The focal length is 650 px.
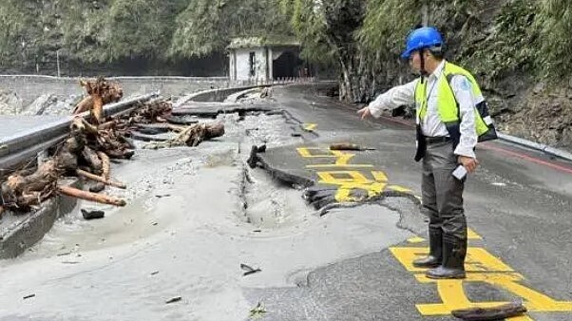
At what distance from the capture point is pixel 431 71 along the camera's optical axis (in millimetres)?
4574

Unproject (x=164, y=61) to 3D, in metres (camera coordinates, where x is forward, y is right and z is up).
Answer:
(65.07, -12.10, 9.89)

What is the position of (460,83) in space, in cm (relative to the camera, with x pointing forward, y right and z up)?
(448, 117, 52)

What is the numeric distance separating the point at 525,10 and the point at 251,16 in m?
47.9

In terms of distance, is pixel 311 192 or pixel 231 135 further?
pixel 231 135

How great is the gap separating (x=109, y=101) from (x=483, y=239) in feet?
27.7

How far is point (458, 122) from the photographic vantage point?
14.7 ft

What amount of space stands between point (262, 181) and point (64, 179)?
8.38 feet

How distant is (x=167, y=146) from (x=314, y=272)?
25.4ft

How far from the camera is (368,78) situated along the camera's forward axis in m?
26.2

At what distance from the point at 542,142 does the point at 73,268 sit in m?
9.69

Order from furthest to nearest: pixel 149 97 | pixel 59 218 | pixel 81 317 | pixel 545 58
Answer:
pixel 149 97, pixel 545 58, pixel 59 218, pixel 81 317

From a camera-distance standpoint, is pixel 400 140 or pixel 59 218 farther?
pixel 400 140

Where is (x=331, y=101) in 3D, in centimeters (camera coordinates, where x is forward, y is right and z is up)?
(2751, 187, 247)

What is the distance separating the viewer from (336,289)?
433cm

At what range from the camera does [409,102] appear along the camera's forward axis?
5.08 meters

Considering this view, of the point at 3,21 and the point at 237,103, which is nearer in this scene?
the point at 237,103

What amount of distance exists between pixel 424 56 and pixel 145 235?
9.99 ft

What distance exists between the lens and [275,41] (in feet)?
181

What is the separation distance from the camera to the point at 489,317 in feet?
12.3

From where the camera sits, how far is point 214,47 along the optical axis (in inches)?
2396

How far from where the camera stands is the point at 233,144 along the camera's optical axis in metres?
12.2

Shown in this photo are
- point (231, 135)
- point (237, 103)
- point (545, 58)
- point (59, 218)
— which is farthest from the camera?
point (237, 103)
